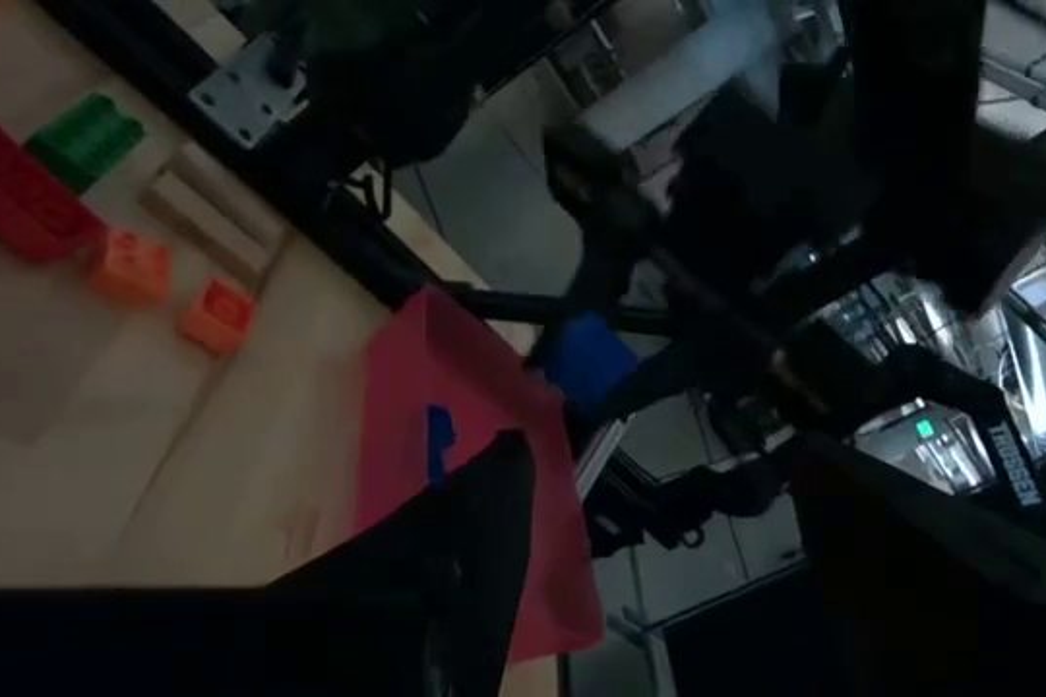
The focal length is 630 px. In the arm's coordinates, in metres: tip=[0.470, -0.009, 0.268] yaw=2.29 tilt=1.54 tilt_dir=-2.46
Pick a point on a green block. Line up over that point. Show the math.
Green block: pixel (84, 144)
Where the gripper would land: below the image
Offset right in the image ≈ -0.200 m
Offset up in the image ≈ 0.262 m
Image right, in the arm's axes = (cos(yaw), sin(yaw)) = (cos(2.29), sin(2.29)) = (-0.659, 0.752)
Image up, in the arm's axes = (-sin(yaw), cos(yaw)) = (-0.752, -0.659)
Move = offset right · image right + offset up · image up = -0.200 · (-0.659, 0.752) + 0.262 · (-0.752, -0.659) = (-0.065, -0.323) m
Target = tip + move = (0.470, -0.009) + (-0.065, -0.323) = (0.405, -0.332) m
Length of the move = √((-0.065)² + (-0.323)²) = 0.329 m
Lined up already (within 0.02 m)? 0.329 ≥ 0.02, so no
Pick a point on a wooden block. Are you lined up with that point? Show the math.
Wooden block: pixel (173, 202)
Where the gripper would land: below the image
Offset right in the image ≈ -0.160 m
Offset up in the image ≈ 0.293 m
Image right, in the arm's axes = (cos(yaw), sin(yaw)) = (cos(2.29), sin(2.29)) = (-0.659, 0.752)
Image up, in the arm's axes = (-sin(yaw), cos(yaw)) = (-0.752, -0.659)
Move = offset right · image right + offset up · image up = -0.160 · (-0.659, 0.752) + 0.293 · (-0.752, -0.659) = (-0.115, -0.313) m
Target = tip + move = (0.470, -0.009) + (-0.115, -0.313) = (0.355, -0.322) m
Length of the move = √((-0.115)² + (-0.313)²) = 0.333 m
Lined up (within 0.02 m)? 0.333 ≥ 0.02, so no
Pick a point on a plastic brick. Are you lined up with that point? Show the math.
Plastic brick: pixel (39, 221)
Where the gripper would land: below the image
Offset right in the image ≈ -0.165 m
Offset up in the image ≈ 0.197 m
Image right, in the arm's axes = (cos(yaw), sin(yaw)) = (cos(2.29), sin(2.29)) = (-0.659, 0.752)
Image up, in the arm's axes = (-sin(yaw), cos(yaw)) = (-0.752, -0.659)
Move = offset right · image right + offset up · image up = -0.165 · (-0.659, 0.752) + 0.197 · (-0.752, -0.659) = (-0.039, -0.254) m
Target = tip + move = (0.470, -0.009) + (-0.039, -0.254) = (0.431, -0.263) m
Length of the move = √((-0.039)² + (-0.254)²) = 0.257 m
Lined up (within 0.02 m)? 0.257 ≥ 0.02, so no
